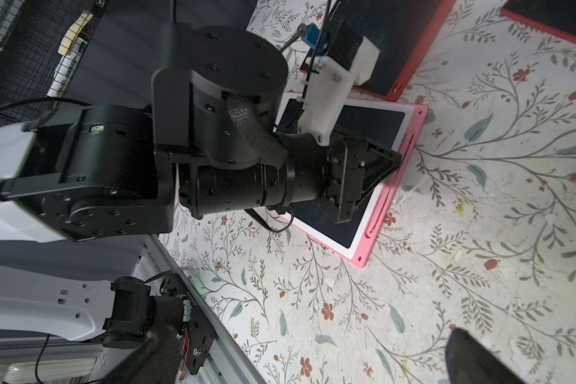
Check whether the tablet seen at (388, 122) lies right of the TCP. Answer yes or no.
yes
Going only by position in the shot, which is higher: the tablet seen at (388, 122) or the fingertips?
the tablet seen at (388, 122)
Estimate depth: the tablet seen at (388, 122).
0.344 m
